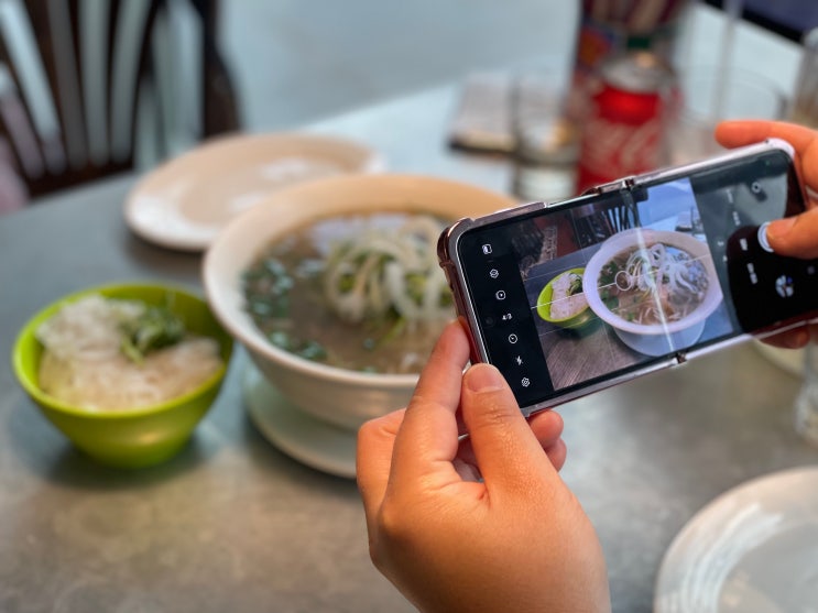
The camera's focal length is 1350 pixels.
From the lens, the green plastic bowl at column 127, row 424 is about 81.8 cm away.
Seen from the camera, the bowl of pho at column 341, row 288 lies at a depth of 90.7 cm.
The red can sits 100.9 cm from the camera.
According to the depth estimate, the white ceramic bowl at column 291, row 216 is 97.7 cm from the camera.
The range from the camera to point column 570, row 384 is 71.0 cm.
